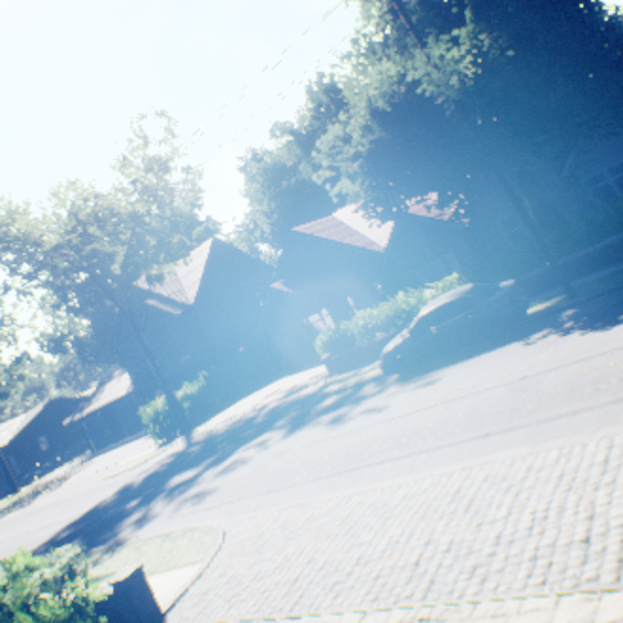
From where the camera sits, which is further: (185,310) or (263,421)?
(185,310)

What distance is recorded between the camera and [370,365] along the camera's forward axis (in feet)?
80.2

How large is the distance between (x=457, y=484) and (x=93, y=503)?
20.9m

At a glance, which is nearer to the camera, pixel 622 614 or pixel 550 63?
pixel 622 614

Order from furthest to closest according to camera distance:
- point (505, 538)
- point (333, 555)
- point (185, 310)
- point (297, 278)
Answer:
point (185, 310) → point (297, 278) → point (333, 555) → point (505, 538)

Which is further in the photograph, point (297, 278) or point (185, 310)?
point (185, 310)

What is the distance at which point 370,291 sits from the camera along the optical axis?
36.3m

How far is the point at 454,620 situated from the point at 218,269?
42102 millimetres

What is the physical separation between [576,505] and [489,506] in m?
1.24

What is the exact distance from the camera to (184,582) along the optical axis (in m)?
11.4

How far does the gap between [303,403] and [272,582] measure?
1450 centimetres

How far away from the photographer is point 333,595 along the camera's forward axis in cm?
855

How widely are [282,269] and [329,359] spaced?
13.1 metres

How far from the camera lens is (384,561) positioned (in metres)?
8.70

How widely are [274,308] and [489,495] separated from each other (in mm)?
30344

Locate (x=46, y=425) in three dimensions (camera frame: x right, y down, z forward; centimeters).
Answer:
(-2928, 1227, 6549)

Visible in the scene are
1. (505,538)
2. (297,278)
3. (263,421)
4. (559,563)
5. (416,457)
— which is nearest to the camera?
(559,563)

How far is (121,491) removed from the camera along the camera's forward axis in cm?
2551

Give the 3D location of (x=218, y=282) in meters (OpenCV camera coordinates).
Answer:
(-7.50, -2.46, 46.93)

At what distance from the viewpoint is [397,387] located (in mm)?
18724

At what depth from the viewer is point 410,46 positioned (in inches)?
895

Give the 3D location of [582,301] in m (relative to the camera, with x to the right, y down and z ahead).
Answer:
(7.27, -0.42, 17.53)

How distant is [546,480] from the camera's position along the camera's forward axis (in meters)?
8.62
